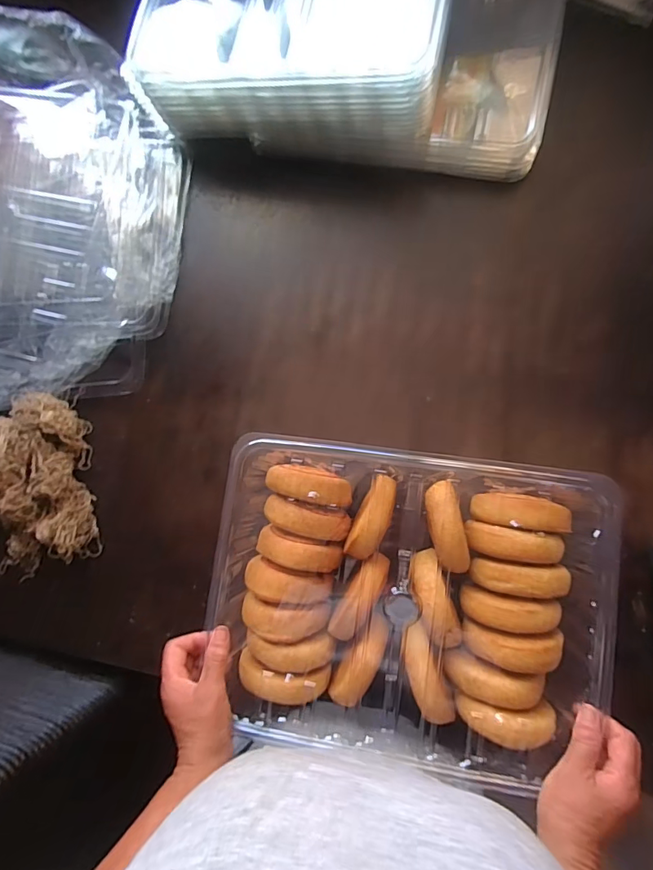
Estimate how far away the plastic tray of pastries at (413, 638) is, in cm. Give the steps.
Opposite edges: (210, 592), (616, 643)
Actual span ≈ 43.7 cm
Apparent span = √((616 - 210)² + (643 - 592)²) = 409 px
Focal length ≈ 450 px
Distance = focal length × actual span / apparent span = 450 × 43.7 / 409 = 48.1 cm
